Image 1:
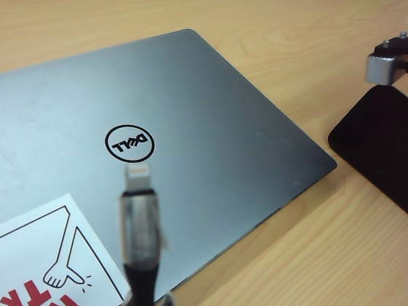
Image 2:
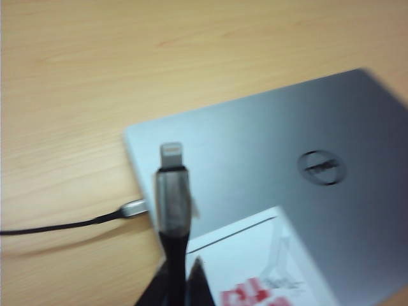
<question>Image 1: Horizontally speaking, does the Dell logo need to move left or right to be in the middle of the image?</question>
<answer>right</answer>
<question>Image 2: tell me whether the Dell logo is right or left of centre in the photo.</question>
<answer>right</answer>
